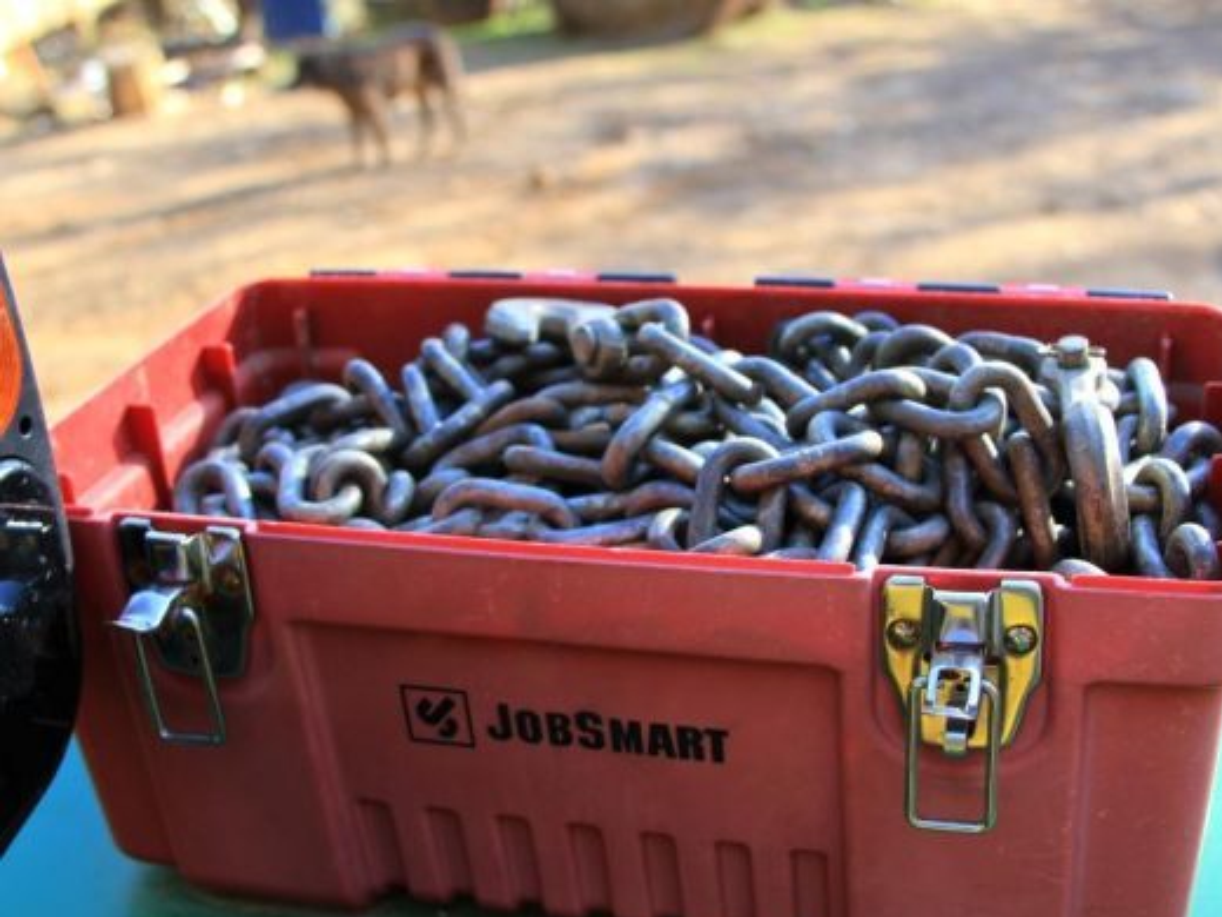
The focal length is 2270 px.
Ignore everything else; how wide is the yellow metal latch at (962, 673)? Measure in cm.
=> 5.1 cm.
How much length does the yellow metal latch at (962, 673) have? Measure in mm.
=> 80 mm.
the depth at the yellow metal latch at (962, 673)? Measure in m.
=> 0.760 m.
